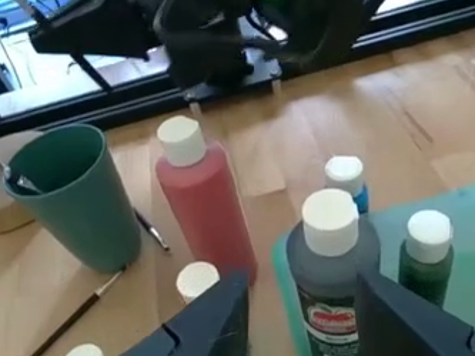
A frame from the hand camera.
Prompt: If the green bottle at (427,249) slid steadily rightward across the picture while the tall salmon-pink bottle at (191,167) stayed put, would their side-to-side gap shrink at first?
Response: No.

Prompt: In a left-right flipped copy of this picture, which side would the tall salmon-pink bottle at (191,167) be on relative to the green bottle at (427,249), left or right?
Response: Right.

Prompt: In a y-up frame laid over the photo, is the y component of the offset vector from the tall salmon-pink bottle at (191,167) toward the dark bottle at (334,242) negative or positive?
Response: Negative.

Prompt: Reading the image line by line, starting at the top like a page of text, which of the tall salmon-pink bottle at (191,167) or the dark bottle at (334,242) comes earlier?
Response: The tall salmon-pink bottle.

